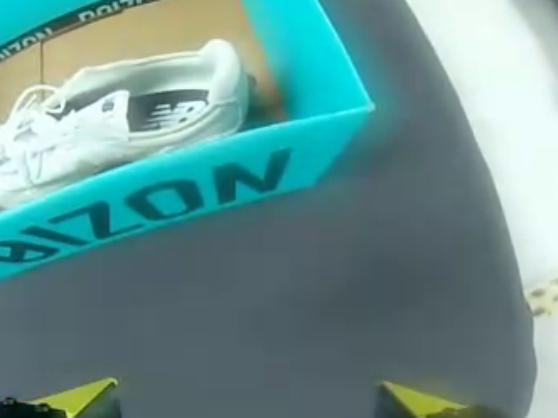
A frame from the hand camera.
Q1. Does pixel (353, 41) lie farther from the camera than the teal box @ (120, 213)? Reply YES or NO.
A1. YES

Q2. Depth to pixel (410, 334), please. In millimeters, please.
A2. Close to 330mm.

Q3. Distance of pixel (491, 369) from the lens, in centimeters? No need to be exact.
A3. 33cm or so.

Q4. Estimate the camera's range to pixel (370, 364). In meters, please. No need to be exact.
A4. Roughly 0.32m from the viewpoint.

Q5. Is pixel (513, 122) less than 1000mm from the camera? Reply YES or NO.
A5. NO

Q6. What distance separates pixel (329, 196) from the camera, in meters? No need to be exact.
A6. 0.35m from the camera.

